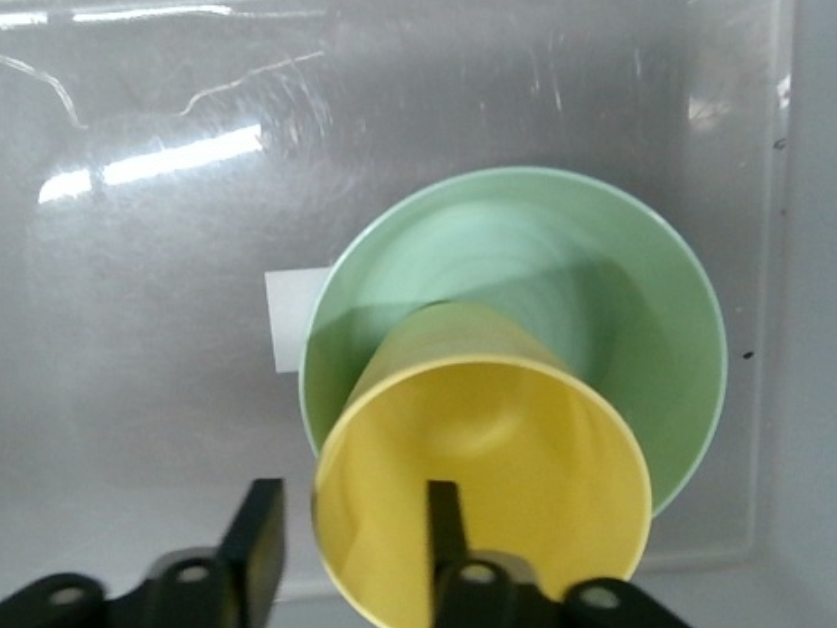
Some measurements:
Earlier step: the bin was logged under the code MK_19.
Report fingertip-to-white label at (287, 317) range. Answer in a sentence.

Measured from the fingertips, the white label at (287, 317) is 9.1 centimeters away.

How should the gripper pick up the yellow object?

Grip its rim gently and lift.

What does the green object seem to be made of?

It seems to be made of smooth, hard plastic.

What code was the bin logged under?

MK_19

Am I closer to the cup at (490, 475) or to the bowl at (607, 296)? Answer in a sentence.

Measured against the cup at (490, 475) and the bowl at (607, 296), the gripper tips sit closer to the cup.

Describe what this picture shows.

A yellow cup sits partly inside a light green bowl on a scratched, shiny grey surface, with black gripper fingers at the bottom edge.

